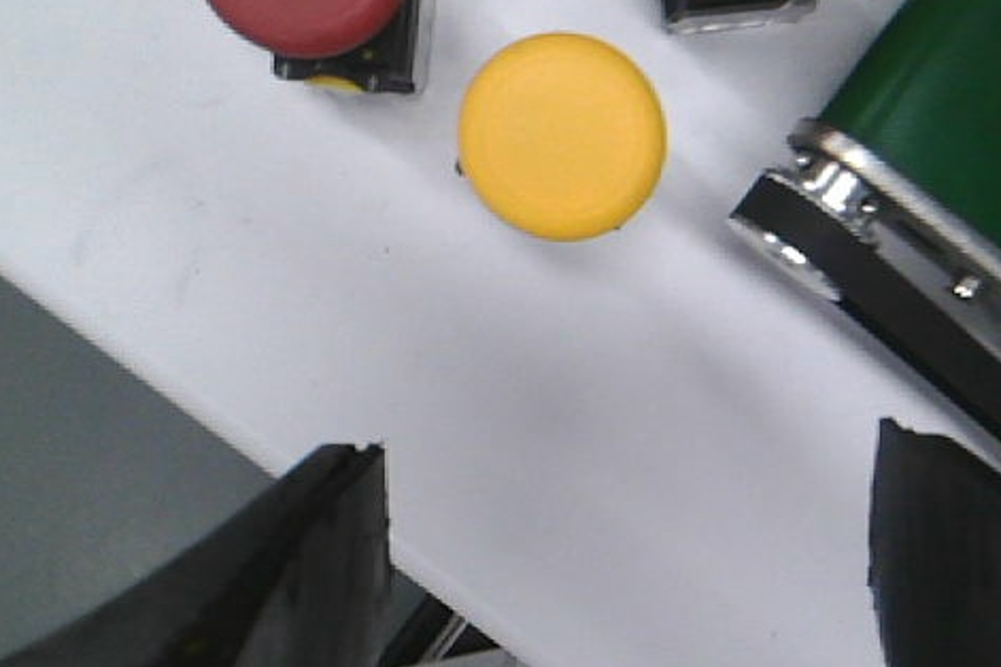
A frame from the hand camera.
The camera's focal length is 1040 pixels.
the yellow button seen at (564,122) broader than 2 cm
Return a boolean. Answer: True
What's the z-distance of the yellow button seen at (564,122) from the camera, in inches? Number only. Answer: 7.4
